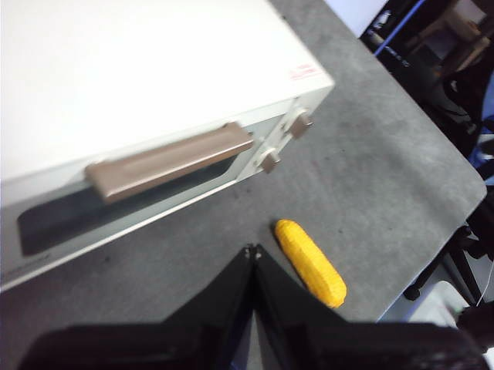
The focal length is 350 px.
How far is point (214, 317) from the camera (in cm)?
8.0
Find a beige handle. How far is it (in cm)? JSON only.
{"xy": [119, 179], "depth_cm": 23.0}
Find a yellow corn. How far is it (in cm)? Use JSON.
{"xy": [321, 277], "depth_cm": 45.1}
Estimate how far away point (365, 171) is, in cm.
67.8
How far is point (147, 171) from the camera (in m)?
0.242
